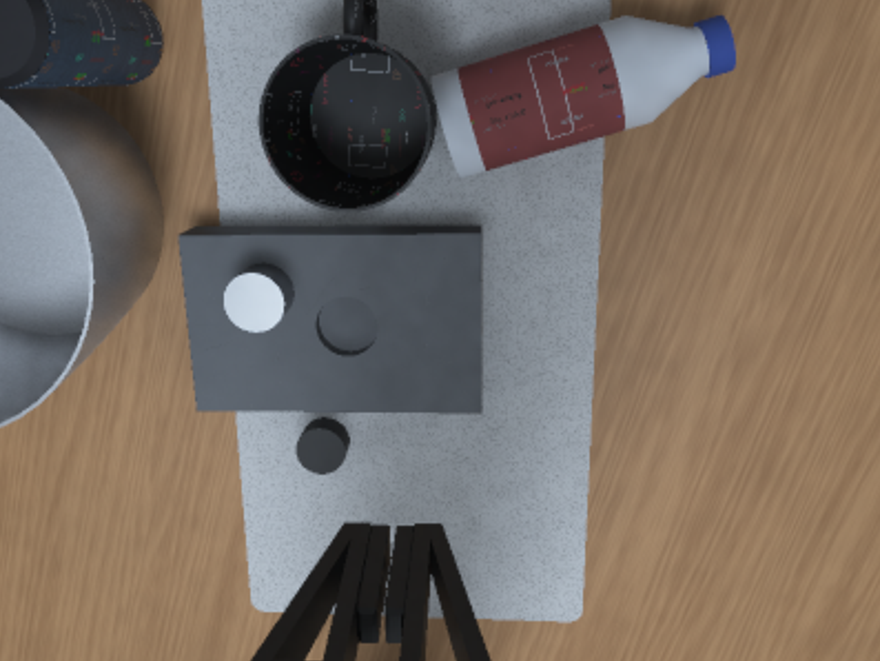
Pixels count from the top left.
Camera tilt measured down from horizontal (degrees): 72°
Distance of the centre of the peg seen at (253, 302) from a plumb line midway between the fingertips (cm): 14 cm
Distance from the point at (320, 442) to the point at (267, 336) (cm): 8 cm
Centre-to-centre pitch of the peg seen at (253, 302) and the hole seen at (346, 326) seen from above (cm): 5 cm
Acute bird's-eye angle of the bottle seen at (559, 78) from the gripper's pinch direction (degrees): 16°
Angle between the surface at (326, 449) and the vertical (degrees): 90°
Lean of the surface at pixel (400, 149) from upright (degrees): 89°
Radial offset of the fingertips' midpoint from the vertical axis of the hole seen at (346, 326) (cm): 12 cm
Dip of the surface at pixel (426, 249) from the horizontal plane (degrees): 0°
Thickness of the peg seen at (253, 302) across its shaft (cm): 4 cm
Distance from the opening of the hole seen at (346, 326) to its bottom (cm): 1 cm
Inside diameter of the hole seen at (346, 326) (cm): 4 cm
